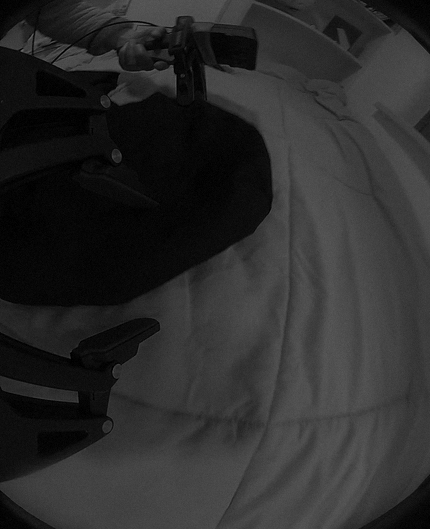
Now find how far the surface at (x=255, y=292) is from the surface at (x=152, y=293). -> 6.5 cm
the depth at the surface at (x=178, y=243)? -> 12.3 cm
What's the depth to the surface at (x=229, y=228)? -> 13.2 cm
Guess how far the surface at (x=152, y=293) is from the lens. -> 11.3 cm
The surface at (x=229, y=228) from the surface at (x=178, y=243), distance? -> 3.5 cm
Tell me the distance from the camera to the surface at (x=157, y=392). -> 9.2 cm
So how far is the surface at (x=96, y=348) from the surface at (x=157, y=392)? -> 4.8 cm
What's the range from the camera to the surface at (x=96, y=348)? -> 6.5 cm
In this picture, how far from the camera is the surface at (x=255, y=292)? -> 13.1 cm
